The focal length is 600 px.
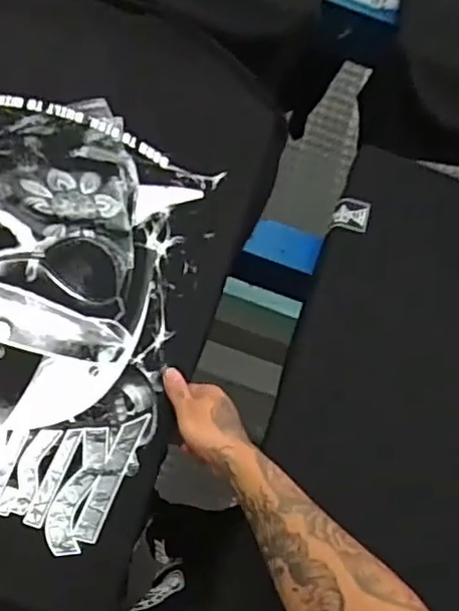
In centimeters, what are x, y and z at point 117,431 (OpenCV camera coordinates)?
(-11.9, 13.3, 61.4)

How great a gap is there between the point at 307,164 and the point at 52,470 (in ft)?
3.461

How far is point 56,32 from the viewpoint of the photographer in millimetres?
766

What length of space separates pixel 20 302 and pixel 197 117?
286 mm

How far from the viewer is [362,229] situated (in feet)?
2.492

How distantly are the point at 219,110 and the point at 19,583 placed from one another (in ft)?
1.823

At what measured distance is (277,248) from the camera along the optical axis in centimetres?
82.0

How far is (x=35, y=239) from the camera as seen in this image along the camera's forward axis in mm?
671

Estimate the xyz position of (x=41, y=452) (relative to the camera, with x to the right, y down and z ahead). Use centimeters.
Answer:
(-19.6, 15.1, 58.8)

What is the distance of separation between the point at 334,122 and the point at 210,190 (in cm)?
73.4

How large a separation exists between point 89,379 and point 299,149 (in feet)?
3.239

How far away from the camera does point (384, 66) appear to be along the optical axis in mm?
922

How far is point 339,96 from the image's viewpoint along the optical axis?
137.5 cm

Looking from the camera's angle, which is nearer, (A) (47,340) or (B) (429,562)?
(B) (429,562)

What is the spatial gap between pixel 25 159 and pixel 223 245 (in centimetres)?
23.8

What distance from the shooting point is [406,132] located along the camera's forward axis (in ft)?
2.948

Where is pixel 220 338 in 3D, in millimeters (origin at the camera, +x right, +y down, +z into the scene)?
(-30, 89, 1462)

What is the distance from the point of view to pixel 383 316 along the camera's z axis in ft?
2.065

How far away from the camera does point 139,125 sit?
2.477 ft
